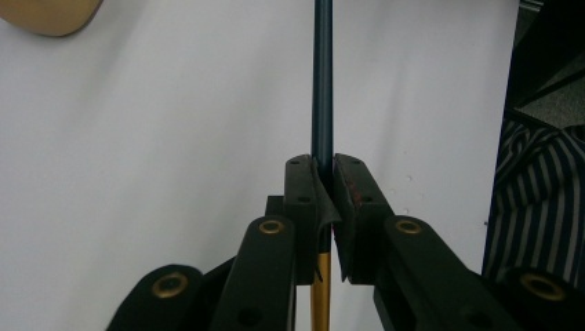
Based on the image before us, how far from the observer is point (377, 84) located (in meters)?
0.22

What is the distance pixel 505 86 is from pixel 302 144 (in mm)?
162

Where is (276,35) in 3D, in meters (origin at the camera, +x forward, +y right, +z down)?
(0.227, -0.012, -0.099)

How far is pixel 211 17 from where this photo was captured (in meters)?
0.23

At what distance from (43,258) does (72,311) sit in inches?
1.47

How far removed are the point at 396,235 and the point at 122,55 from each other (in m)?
0.23

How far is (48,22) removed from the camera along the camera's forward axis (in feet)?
0.66

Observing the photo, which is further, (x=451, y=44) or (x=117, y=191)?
(x=451, y=44)

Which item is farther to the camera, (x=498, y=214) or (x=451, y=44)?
(x=498, y=214)

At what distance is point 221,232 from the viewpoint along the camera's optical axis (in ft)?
0.62

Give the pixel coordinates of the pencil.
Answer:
[322,83]

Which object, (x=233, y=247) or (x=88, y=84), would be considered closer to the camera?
(x=233, y=247)

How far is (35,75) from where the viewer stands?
21.1 cm

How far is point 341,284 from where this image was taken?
0.609 feet

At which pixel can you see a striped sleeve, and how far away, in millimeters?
[538,186], 267 millimeters

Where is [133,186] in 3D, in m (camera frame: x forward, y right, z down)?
(0.195, -0.104, 0.014)

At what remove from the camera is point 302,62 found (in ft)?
0.73

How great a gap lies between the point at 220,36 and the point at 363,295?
207 millimetres

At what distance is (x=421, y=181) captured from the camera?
0.669 ft
